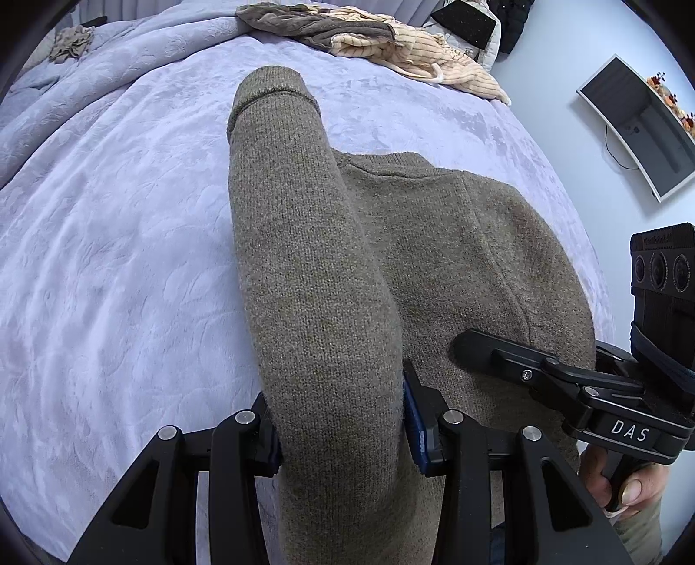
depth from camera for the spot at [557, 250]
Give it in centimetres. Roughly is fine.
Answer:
About 12 centimeters.
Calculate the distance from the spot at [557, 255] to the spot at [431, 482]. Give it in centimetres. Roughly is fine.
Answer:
My estimate is 14 centimeters.
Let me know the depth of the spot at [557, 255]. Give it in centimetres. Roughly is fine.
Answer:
The spot at [557, 255] sits about 12 centimeters away.
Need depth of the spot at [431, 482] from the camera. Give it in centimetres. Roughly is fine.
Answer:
The depth is 10 centimeters.
